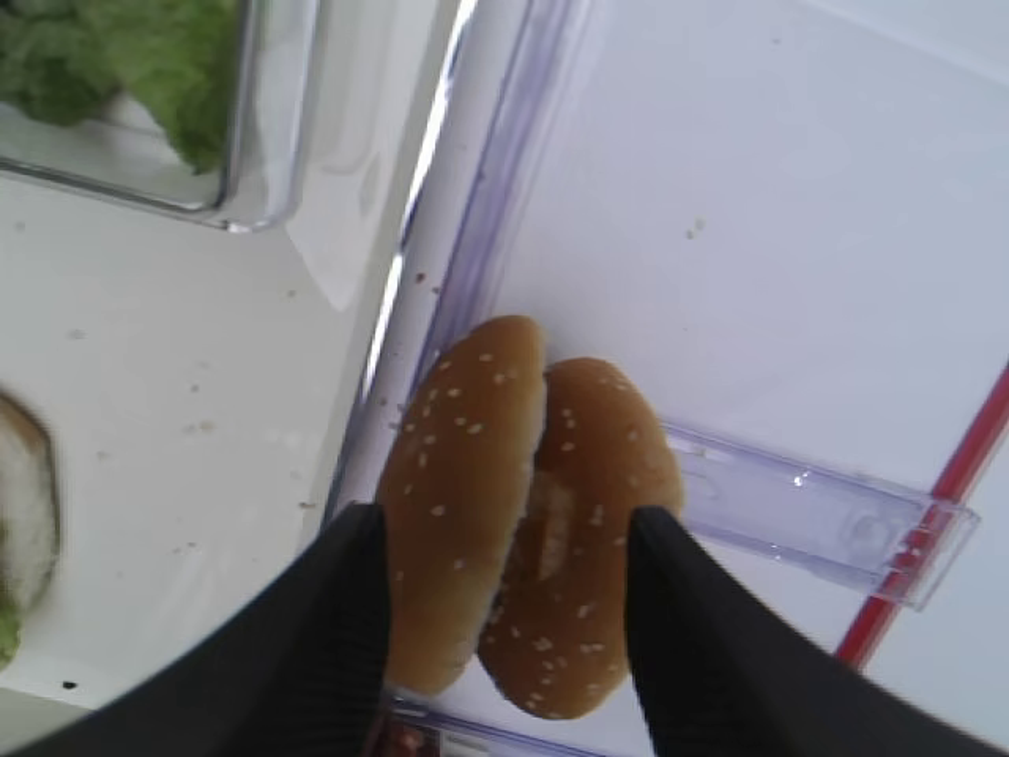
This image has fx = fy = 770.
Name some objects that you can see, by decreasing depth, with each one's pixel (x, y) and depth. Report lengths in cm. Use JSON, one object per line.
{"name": "green lettuce", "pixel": [10, 620], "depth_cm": 24.6}
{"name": "brown bread bun", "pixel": [29, 525], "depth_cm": 24.0}
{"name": "clear plastic tray", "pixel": [766, 412], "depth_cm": 23.6}
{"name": "clear plastic tray", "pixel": [123, 156], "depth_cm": 21.2}
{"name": "green lettuce", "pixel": [52, 68], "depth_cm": 19.6}
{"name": "green lettuce", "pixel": [177, 57], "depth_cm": 18.2}

